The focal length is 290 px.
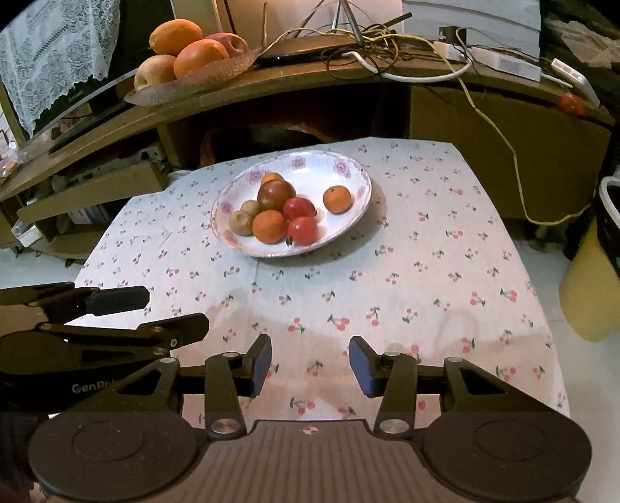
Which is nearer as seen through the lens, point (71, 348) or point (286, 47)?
point (71, 348)

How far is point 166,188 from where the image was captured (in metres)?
0.446

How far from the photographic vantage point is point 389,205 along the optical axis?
317 mm

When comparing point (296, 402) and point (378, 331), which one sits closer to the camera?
point (296, 402)

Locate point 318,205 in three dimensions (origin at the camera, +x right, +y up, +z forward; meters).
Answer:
(0.007, 0.078, 0.328)

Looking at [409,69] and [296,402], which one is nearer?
[296,402]

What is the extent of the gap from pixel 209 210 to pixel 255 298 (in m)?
0.175

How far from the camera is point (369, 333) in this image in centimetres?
22.8

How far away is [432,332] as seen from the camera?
21.6 centimetres

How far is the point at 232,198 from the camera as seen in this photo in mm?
342

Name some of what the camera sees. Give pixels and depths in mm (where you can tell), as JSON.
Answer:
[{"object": "dark brownish tomato", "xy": [276, 195], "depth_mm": 297}, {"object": "white floral plate", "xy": [349, 217]}, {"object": "cherry-print tablecloth", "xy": [446, 279], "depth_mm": 243}]

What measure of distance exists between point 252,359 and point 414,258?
0.685 ft

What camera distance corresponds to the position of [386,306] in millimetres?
240

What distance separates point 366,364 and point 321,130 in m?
0.434

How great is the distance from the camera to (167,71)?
1.047 feet

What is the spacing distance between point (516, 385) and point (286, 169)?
14.07 inches

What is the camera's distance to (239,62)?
0.326m

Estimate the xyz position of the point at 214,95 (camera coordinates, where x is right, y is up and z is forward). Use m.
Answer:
(-0.145, 0.259, 0.345)
